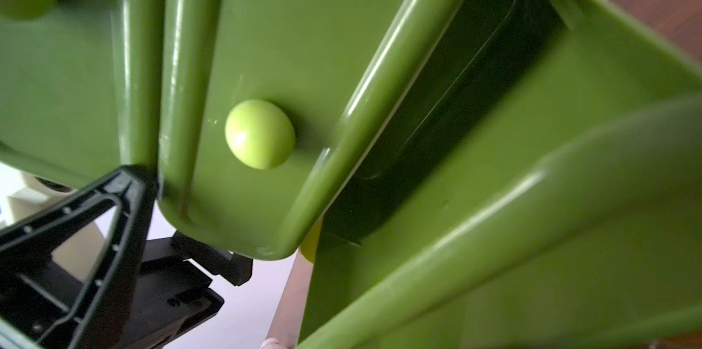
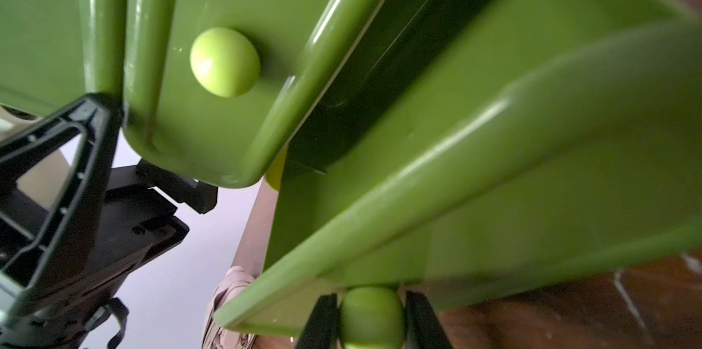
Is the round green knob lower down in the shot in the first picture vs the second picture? Yes.
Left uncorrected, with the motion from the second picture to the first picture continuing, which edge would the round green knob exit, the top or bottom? Bottom.
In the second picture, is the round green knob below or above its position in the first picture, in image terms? Above.
